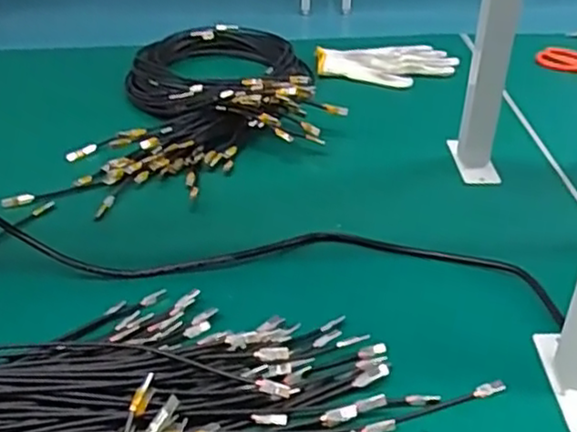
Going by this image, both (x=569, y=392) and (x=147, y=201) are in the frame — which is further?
(x=147, y=201)

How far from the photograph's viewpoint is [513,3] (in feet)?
2.232

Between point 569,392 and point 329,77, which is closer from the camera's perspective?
point 569,392

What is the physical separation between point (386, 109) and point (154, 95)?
31.5cm

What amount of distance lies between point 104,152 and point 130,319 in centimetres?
29.4

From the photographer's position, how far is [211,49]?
1065 millimetres

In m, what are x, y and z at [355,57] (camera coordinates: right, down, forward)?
(0.100, -0.237, 1.052)

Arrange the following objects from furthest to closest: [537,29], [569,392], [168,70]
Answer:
[537,29] → [168,70] → [569,392]

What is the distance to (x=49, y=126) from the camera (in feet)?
3.505

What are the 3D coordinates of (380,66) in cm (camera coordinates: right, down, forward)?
(13.5, -21.9, 102.5)

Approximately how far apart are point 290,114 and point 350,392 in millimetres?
426

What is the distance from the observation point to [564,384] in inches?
19.47

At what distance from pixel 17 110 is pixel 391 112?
1.761ft

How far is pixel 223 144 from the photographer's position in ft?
2.685

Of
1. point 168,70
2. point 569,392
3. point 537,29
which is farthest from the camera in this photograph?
point 537,29

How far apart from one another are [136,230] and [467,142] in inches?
14.51

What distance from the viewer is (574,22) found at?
1.116m

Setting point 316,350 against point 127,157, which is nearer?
point 316,350

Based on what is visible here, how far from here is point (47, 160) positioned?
107.1cm

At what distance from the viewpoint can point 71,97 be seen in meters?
1.098

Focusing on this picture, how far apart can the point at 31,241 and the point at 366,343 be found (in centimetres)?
34.0

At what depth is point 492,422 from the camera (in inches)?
18.53

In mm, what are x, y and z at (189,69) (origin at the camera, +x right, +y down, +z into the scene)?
(-149, -219, 1053)
